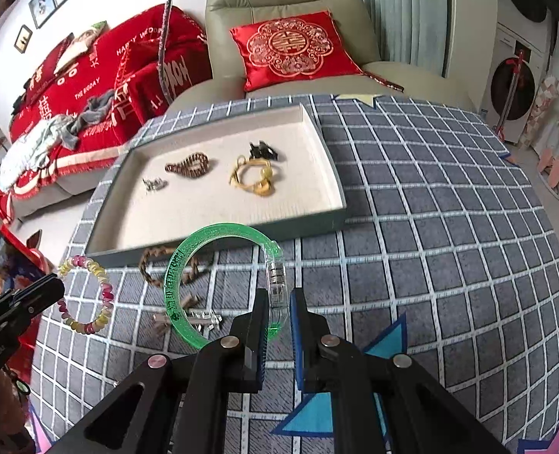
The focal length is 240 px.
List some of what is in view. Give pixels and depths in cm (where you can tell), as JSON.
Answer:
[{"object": "wooden clip", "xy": [189, 303], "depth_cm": 19.2}, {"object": "red cushion", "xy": [291, 50], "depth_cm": 66.1}, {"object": "braided brown bracelet", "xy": [148, 266]}, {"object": "red-covered sofa", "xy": [72, 90]}, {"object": "tray", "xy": [222, 243]}, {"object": "yellow bracelet", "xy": [255, 176]}]

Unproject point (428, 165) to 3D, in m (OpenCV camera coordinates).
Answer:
(0.194, -0.083, 0.257)

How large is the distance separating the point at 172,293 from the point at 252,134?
27.3cm

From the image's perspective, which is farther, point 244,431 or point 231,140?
point 231,140

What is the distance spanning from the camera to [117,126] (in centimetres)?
71.0

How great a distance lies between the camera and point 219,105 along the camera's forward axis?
422mm

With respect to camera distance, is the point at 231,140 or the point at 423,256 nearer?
the point at 423,256

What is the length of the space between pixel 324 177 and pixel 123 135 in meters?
0.884

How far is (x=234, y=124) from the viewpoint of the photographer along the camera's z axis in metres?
0.328

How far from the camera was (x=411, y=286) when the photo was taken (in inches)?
6.96

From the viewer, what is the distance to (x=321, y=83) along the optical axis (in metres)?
0.639

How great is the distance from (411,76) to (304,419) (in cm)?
90.6

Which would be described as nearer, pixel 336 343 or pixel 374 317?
pixel 336 343

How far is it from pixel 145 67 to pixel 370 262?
1.084 m

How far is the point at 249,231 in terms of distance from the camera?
5.39 inches

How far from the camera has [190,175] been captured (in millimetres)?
288

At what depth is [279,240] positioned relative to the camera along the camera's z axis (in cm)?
21.7

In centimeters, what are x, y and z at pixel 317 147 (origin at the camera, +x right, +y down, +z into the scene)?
(4.6, -9.7, 27.2)
